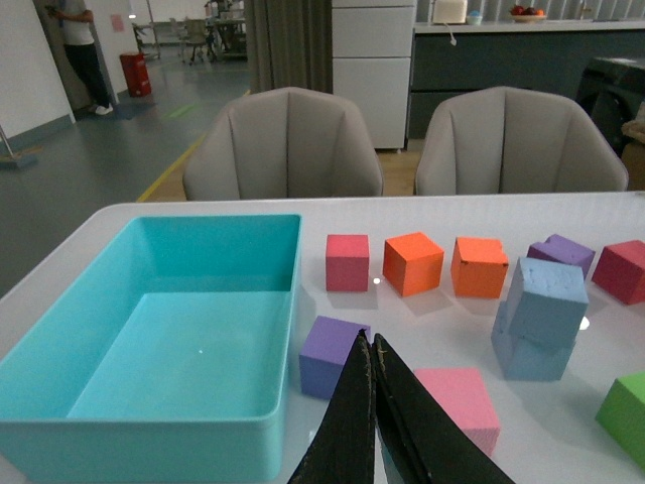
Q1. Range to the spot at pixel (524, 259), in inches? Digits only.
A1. 16.4

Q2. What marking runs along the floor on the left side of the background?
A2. A yellow line

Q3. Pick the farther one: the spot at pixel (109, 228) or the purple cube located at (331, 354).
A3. spot at pixel (109, 228)

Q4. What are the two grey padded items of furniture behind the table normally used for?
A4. They are chairs, which are normally used for sitting on.

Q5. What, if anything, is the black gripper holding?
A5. The gripper does not appear to be holding anything.

